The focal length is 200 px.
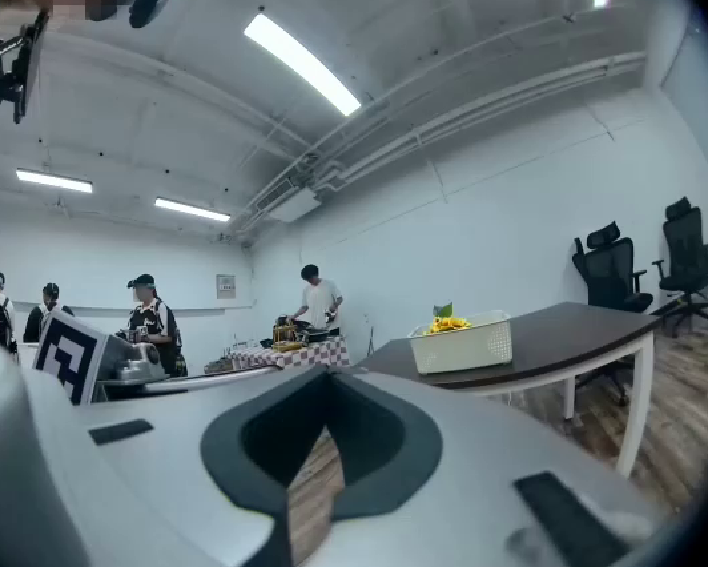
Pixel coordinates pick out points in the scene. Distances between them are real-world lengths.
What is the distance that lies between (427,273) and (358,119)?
228.4cm

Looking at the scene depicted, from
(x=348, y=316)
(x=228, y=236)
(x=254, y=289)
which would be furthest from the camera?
(x=254, y=289)

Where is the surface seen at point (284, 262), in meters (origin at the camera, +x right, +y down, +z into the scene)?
(-1.365, -0.396, 3.761)

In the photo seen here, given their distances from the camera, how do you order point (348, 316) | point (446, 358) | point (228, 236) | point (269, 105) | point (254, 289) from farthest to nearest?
point (254, 289) > point (228, 236) > point (348, 316) > point (269, 105) > point (446, 358)

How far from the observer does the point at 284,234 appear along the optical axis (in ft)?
12.453

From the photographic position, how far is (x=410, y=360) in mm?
899

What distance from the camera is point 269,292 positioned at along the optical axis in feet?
13.188

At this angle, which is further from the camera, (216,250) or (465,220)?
(216,250)

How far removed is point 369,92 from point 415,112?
738 millimetres

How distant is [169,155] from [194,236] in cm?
197.9

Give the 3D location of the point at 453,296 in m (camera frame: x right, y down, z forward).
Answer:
(1.134, 0.155, 2.231)

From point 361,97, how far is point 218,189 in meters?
2.662

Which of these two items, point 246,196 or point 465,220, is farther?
point 246,196

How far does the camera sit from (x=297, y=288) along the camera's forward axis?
3558 mm

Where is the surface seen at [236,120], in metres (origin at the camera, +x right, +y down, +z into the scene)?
(-1.368, -1.951, 1.699)

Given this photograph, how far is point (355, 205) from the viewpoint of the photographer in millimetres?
2912

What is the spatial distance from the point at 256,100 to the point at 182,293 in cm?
353.0

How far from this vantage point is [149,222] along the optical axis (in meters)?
2.561

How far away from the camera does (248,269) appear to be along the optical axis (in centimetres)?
436.8

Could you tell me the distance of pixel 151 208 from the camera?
92.08 inches

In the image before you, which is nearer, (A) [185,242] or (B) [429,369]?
(B) [429,369]

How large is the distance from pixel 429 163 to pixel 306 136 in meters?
1.733

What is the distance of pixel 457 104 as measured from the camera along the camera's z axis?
1938 millimetres
